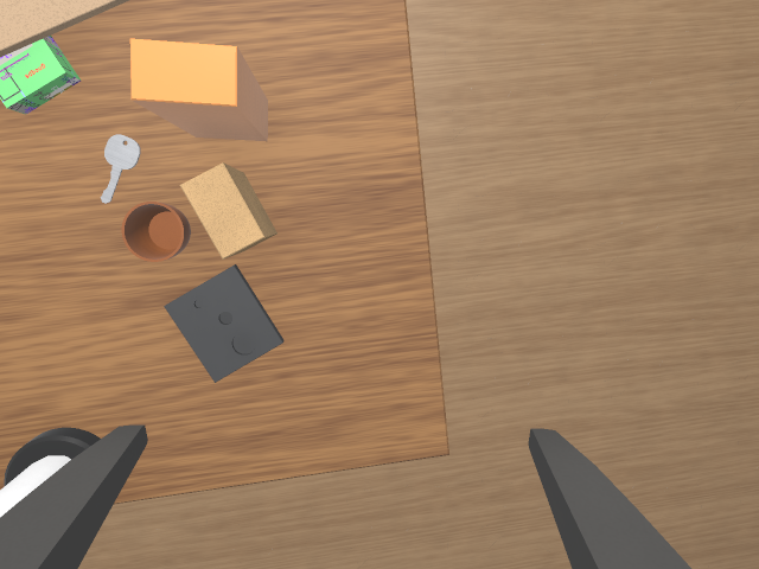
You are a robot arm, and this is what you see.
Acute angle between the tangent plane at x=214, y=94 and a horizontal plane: 0°
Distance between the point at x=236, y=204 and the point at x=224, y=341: 14 cm
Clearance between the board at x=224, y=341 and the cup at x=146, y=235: 3 cm
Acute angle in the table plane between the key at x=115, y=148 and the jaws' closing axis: 68°
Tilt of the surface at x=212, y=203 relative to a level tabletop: 0°
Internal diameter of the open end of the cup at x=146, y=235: 4 cm
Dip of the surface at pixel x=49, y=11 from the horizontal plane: 13°
